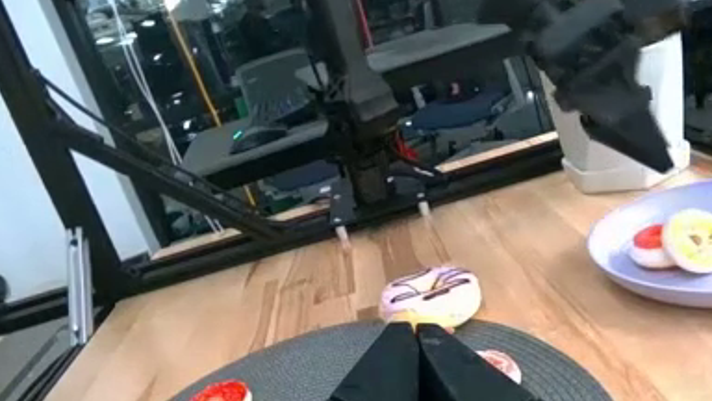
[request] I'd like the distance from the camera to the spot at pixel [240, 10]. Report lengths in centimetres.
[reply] 357.0 cm
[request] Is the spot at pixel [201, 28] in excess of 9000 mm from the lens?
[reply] No
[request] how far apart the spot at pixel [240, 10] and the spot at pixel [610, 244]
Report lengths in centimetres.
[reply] 339.2 cm
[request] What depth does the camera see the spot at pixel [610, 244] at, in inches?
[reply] 19.4 in
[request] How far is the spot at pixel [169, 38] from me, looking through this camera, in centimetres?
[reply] 355.4 cm
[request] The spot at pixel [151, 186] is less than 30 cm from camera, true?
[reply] No
